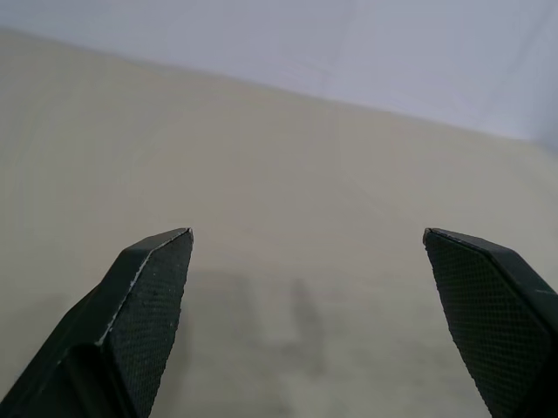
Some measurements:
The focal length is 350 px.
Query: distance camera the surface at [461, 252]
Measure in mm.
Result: 84 millimetres
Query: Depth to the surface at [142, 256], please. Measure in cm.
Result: 7.3 centimetres
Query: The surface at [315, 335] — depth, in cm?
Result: 21.1 centimetres
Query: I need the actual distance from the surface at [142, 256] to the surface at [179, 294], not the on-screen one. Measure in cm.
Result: 2.4 centimetres
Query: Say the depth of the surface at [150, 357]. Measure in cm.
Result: 7.2 centimetres
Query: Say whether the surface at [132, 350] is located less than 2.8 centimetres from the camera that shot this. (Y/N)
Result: N
